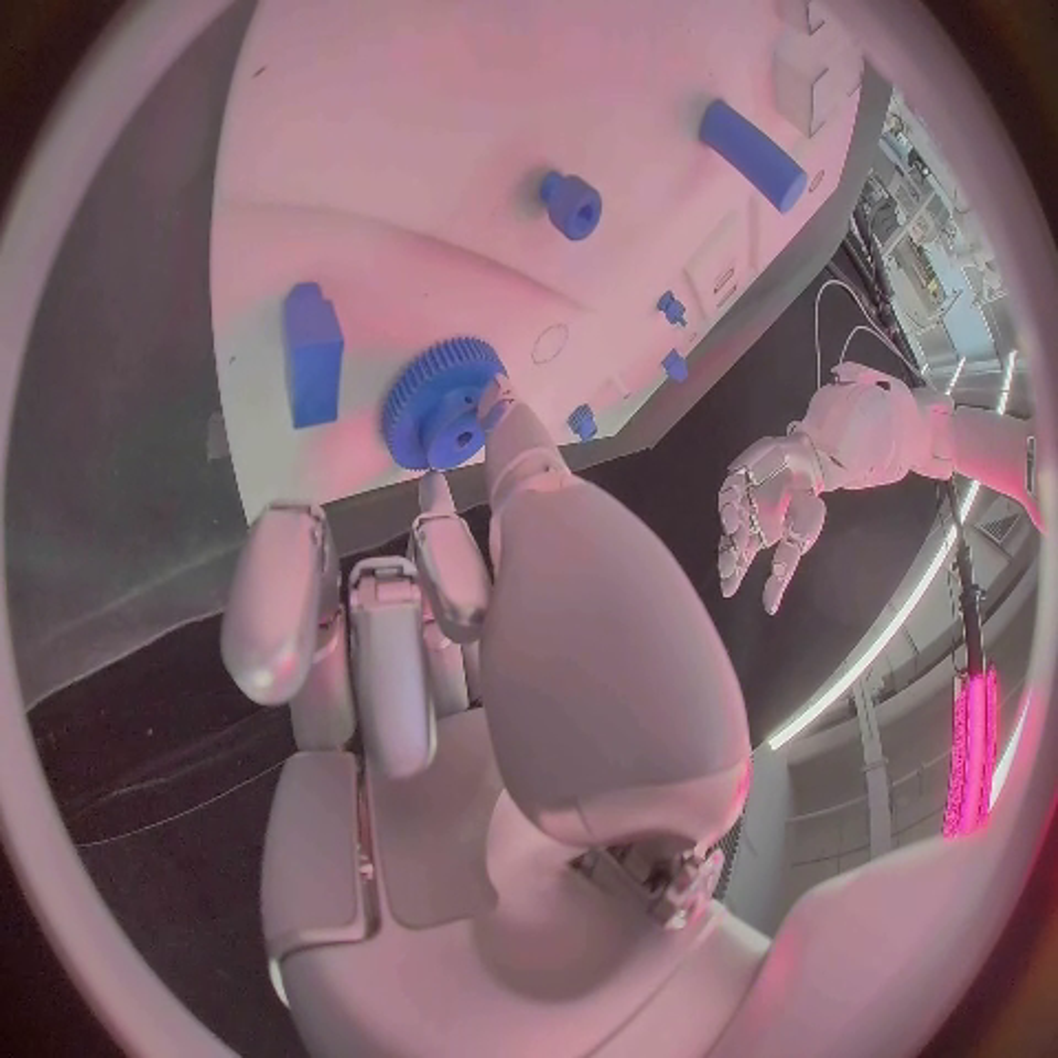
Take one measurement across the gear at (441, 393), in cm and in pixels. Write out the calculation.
Physical size ≈ 5.6 cm
Endpoints: (418, 469), (458, 338)
Apparent size = √((458 - 418)² + (469 - 338)²) = 137 px
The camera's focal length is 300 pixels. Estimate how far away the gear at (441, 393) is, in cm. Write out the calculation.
Depth = focal length × physical size / apparent size = 300 × 5.6 / 137 = 12.3 cm
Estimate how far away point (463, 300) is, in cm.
10.1
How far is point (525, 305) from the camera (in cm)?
12.1
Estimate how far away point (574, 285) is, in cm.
12.3
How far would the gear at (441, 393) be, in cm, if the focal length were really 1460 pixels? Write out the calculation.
Depth = focal length × physical size / apparent size = 1460 × 5.6 / 137 = 59.7 cm
